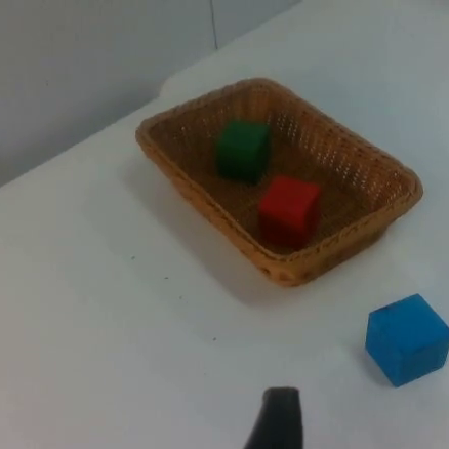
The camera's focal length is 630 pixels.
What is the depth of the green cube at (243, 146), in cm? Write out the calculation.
Real span ≈ 6.6 cm
Opposite edges: (238, 179), (248, 122)
Span in pixels = √((248 − 238)² + (179 − 122)²) = 58 px
Depth = focal length × real span ÷ span in pixels = 630 × 6.6 ÷ 58 = 71.7 cm
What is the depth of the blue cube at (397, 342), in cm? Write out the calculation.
Real span ≈ 6.9 cm
Opposite edges: (371, 355), (444, 322)
Span in pixels = √((444 − 371)² + (355 − 322)²) = 80 px
Depth = focal length × real span ÷ span in pixels = 630 × 6.9 ÷ 80 = 54.3 cm
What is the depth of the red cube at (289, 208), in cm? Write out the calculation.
Real span ≈ 6.8 cm
Opposite edges: (281, 245), (296, 180)
Span in pixels = √((296 − 281)² + (245 − 180)²) = 67 px
Depth = focal length × real span ÷ span in pixels = 630 × 6.8 ÷ 67 = 63.9 cm
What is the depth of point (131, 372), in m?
0.560
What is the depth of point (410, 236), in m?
0.666
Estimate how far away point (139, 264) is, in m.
0.656
